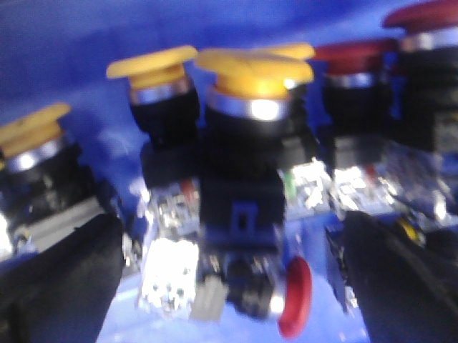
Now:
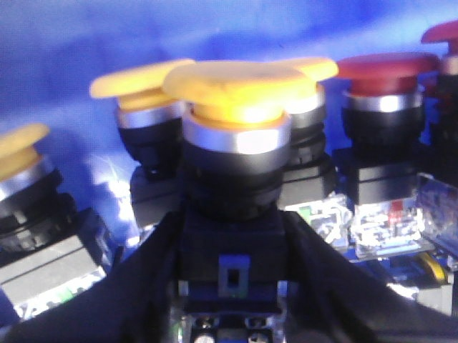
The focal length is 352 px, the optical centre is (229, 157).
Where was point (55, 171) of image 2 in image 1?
[76, 144]
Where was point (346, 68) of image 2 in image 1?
[323, 52]
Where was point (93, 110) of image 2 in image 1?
[107, 93]
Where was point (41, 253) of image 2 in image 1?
[65, 213]
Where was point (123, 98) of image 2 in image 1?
[135, 78]
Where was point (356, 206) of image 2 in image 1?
[334, 171]
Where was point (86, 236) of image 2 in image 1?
[104, 199]
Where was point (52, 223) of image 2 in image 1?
[75, 187]
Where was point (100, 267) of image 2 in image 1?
hidden
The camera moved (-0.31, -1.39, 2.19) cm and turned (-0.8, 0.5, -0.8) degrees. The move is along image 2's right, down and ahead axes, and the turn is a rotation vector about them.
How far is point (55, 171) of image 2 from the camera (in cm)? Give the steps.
Same point in image 1: (76, 144)
Lens distortion: small
Without the rotation = (76, 144) rotated by (0.8, -0.5, 0.8) degrees = (72, 137)
Shift in y = 137 − 171 = -34 px
Pixels from centre = 137 − 157 = -20 px
Depth = (focal length × move down − pixels from centre × move ahead) / shift = (352 × (-1.39) − (-20) × 2.19) / (-34) = (-489.28 − (-43.8)) / (-34) = -445.48 / (-34) = 13.1 cm
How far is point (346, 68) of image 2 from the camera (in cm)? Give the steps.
Same point in image 1: (323, 52)
Lens distortion: small
Without the rotation = (323, 52) rotated by (0.8, -0.5, 0.8) degrees = (322, 48)
Shift in x = 322 − 346 = -24 px
Pixels from centre = 322 − 229 = 93 px
Depth = (focal length × move right − pixels from centre × move ahead) / shift = (352 × (-0.31) − 93 × 2.19) / (-24) = (-109.12 − 203.67) / (-24) = -312.79 / (-24) = 13.0 cm
